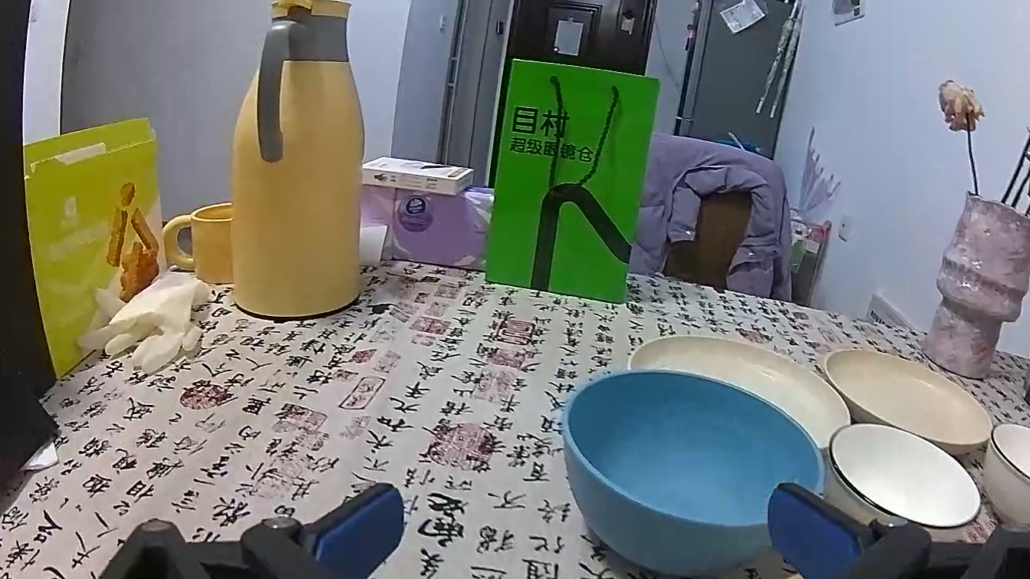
### For a grab at the centre of this view, which way should the robot correct to get the yellow thermos jug, left or right?
Left.

### Of right or left, which half of the picture lacks the part of the cream plate at pixel 886,388?
Left.

### Suppose the cream plate at pixel 886,388 gets nudged to the left in the picture; would it end up more centred?
Yes.

### On which side should I place a label so it sits over the yellow thermos jug, left or right?
Left.

